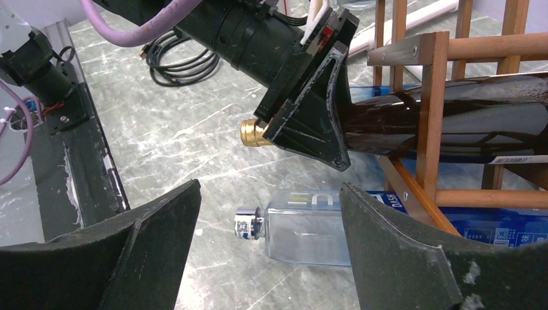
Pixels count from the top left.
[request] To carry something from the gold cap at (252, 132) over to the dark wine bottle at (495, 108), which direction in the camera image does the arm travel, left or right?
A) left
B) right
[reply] B
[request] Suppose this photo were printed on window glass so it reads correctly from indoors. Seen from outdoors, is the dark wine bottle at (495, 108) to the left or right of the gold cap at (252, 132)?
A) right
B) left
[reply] B
